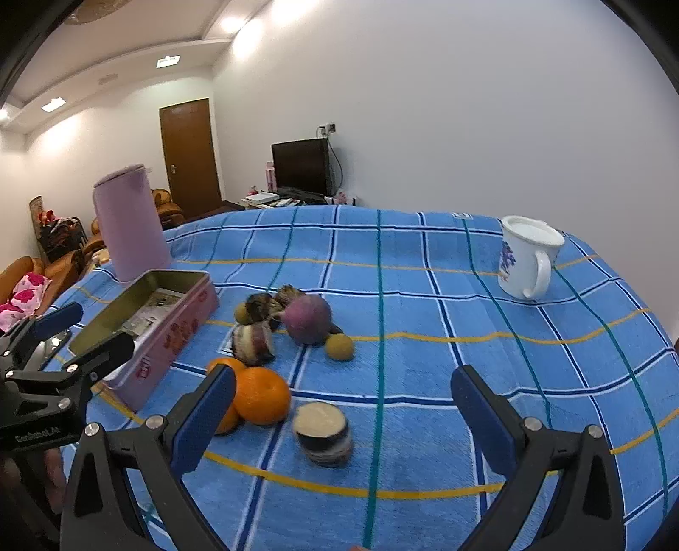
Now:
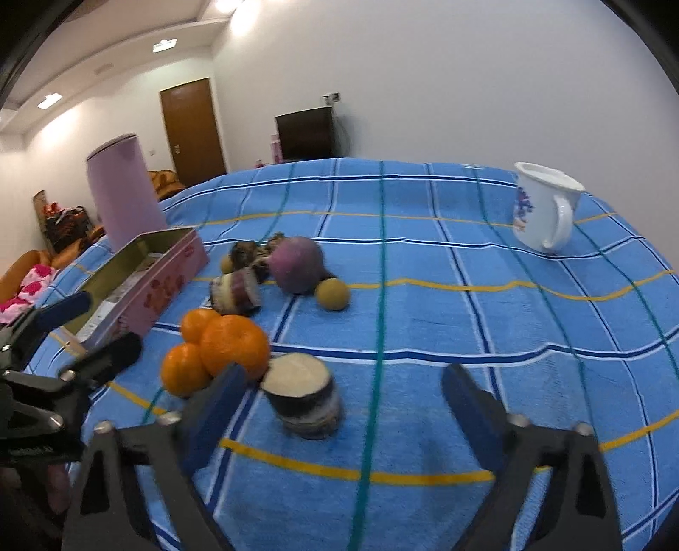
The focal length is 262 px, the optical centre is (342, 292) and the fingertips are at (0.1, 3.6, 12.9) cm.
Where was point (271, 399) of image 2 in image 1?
[300, 438]
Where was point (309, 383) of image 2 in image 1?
[332, 426]
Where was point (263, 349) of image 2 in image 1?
[286, 396]
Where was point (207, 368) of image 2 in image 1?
[240, 414]
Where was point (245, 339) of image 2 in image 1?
[272, 389]
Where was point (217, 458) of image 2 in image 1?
[249, 484]
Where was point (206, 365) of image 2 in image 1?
[239, 411]
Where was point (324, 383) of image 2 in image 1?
[342, 426]
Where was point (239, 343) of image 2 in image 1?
[267, 393]
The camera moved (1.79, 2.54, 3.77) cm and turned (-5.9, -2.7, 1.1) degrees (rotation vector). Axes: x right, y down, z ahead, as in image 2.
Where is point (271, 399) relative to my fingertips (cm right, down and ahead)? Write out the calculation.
Match in image 1: (300, 438)
Lens distortion: large, but it has little effect on this depth
Corrected for the turn = (300, 438) rotated by (5.9, 2.7, -1.1) degrees = (317, 404)
Disparity in x = 317 - 271 = 46 px
Pixels from centre = 317 - 342 = -25 px
Depth = (focal length * move right - pixels from centre * move ahead) / disparity = (262 * 1.79 - (-25) * 3.77) / 46 = (468.98 - (-94.25)) / 46 = 563.23 / 46 = 12.2 cm
Right of the camera ≈ -3.6 cm
Down from the camera ≈ 5.5 cm
From the fingertips = (right, down, depth) - fingertips = (-3.6, 5.5, 12.2) - (0.1, 3.6, 12.9) = (-3.7, 1.9, -0.7) cm
Would closing now pinch that exact spot? maybe
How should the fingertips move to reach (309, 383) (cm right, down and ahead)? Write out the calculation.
Match in image 1: (332, 426)
Lens distortion: small
Corrected for the turn = (332, 426) rotated by (5.9, 2.7, -1.1) degrees = (347, 394)
Disparity in x = 347 - 309 = 38 px
Pixels from centre = 347 - 342 = 5 px
Depth = (focal length * move right - pixels from centre * move ahead) / disparity = (262 * 1.79 - 5 * 3.77) / 38 = (468.98 - 18.85) / 38 = 450.13 / 38 = 11.8 cm
Right of the camera ≈ -1.6 cm
Down from the camera ≈ 4.4 cm
From the fingertips = (right, down, depth) - fingertips = (-1.6, 4.4, 11.8) - (0.1, 3.6, 12.9) = (-1.7, 0.8, -1.1) cm
Would closing now pinch that exact spot? yes
